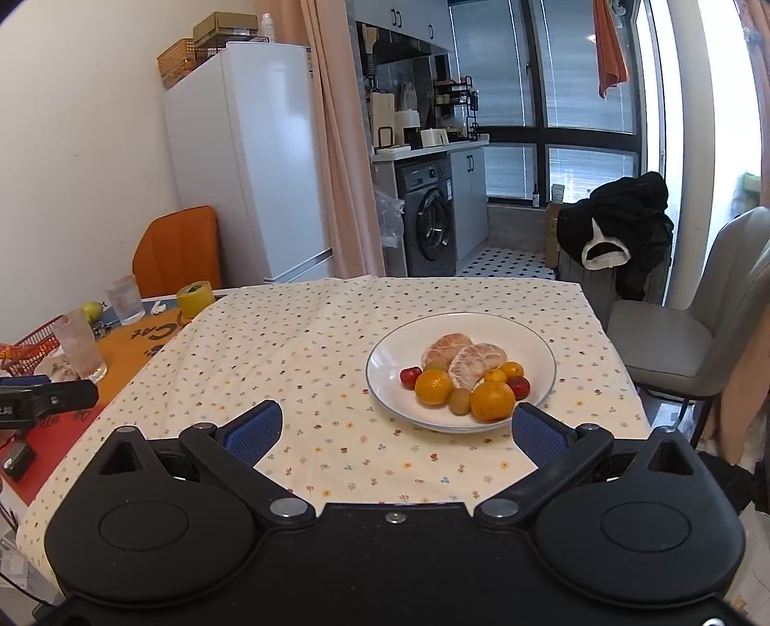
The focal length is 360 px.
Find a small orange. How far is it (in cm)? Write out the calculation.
Position in the image: (434, 385)
Endpoints: (414, 387), (452, 387)
Size in the image = 452 - 414 = 38 px
Actual size ≈ 3.9 cm
Distance from the camera = focal length × actual size / size in the image = 360 × 3.9 / 38 = 36.9 cm
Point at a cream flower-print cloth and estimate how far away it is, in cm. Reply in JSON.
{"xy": [298, 346], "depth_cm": 50.0}
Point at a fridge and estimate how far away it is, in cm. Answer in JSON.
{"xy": [239, 118], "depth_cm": 92.1}
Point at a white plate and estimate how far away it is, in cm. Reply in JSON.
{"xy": [399, 350], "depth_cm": 43.3}
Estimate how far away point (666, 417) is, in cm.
112.2
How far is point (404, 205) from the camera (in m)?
1.758
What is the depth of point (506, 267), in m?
2.488
